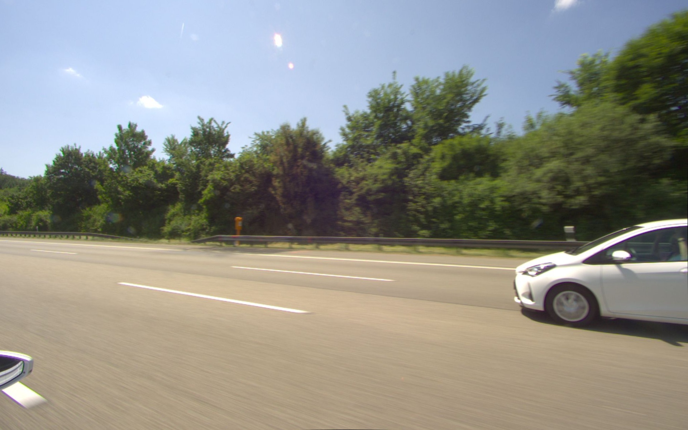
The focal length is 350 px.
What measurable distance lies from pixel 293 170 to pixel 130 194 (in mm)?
23180

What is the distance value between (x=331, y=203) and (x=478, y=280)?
65.5ft

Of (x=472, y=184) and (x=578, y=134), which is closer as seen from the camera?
(x=578, y=134)

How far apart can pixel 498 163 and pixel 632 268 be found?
2121 cm

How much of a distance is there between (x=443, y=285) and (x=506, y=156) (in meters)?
17.6

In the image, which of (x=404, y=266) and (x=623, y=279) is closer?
(x=623, y=279)

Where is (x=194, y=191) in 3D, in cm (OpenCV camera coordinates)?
(-1614, -306, 3793)

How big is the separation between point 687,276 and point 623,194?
16132 mm

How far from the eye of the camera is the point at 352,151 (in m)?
32.0

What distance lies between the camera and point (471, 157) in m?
23.1

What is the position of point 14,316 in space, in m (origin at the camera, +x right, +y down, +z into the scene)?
(-5.44, 1.50, 5.79)

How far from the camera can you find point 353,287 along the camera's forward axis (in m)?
8.11

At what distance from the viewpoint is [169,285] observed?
8.66m

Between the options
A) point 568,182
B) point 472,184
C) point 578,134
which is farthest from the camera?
point 472,184

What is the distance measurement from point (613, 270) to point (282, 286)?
6.27 meters

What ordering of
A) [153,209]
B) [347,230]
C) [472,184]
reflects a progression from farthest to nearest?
[153,209]
[347,230]
[472,184]

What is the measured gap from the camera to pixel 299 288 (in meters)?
8.16

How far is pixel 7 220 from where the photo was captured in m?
58.6

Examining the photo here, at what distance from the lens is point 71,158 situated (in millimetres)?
50981

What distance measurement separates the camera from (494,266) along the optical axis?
12.2 metres

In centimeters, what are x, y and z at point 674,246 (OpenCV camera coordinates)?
(429, 31, 456)

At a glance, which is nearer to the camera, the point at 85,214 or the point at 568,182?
the point at 568,182

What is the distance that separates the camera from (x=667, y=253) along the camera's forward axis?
4.54m
